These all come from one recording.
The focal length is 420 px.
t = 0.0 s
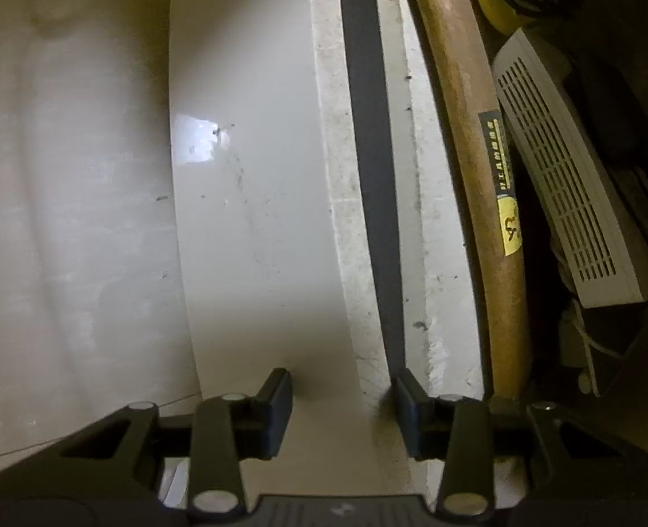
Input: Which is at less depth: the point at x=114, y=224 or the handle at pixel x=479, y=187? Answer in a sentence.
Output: The handle at pixel x=479, y=187 is nearer the lens.
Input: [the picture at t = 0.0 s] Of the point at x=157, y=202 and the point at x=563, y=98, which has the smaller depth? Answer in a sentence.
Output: The closer one is the point at x=563, y=98.
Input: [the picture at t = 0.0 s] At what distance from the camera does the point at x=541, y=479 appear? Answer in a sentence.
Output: The camera is 5.8 centimetres from the point at x=541, y=479.
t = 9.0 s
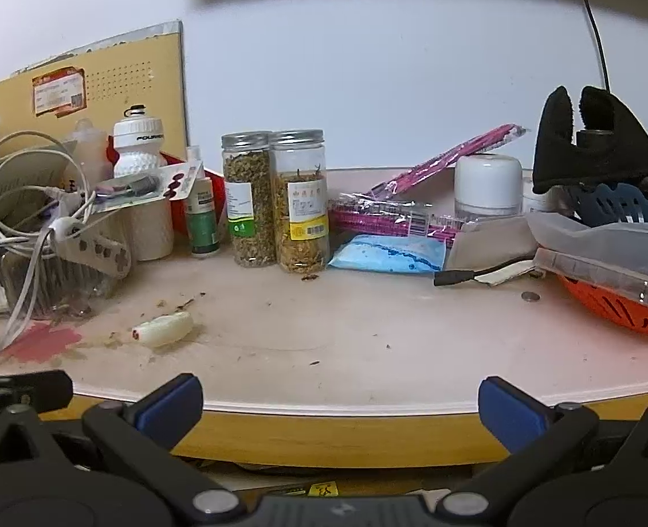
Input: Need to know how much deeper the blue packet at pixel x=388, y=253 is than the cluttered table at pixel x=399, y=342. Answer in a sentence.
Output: The gap is 12.3 centimetres.
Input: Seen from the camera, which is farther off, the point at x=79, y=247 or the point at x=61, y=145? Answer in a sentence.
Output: The point at x=61, y=145 is further.
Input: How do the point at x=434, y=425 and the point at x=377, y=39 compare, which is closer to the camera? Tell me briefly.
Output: Going with the point at x=434, y=425.
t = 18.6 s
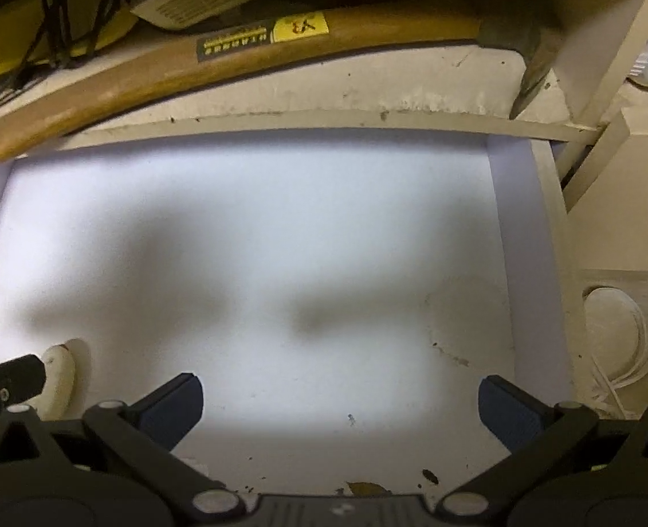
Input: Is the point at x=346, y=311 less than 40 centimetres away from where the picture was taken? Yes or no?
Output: Yes.
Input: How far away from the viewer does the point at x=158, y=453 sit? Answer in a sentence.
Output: I'd estimate 6.8 centimetres.
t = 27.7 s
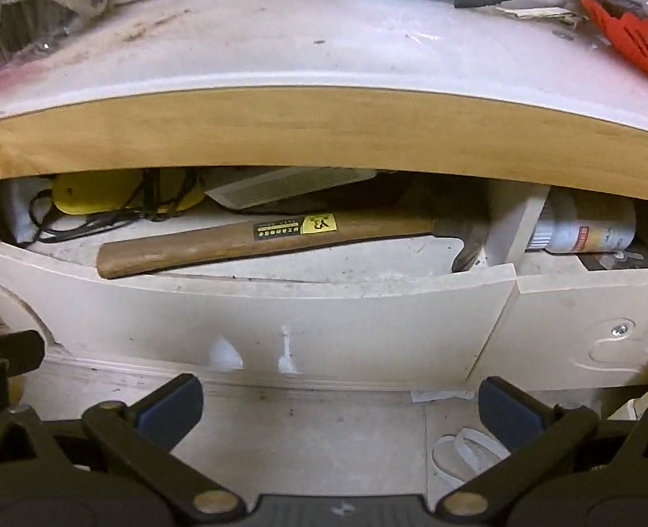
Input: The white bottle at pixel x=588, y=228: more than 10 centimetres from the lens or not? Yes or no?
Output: Yes.
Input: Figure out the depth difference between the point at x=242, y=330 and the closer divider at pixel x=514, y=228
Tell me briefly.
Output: Around 7.1 centimetres, I think.
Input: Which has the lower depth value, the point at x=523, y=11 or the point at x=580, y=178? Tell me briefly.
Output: The point at x=580, y=178.
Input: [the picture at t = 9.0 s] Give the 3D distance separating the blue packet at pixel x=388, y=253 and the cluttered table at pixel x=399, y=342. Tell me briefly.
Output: 14.1 centimetres
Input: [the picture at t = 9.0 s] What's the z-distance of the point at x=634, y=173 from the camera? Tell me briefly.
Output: Close to 27.0 centimetres.
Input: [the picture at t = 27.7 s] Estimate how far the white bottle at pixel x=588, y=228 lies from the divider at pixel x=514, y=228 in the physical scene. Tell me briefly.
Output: 8.7 centimetres
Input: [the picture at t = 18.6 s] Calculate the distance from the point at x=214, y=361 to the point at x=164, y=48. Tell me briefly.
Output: Somewhere around 17.4 centimetres.
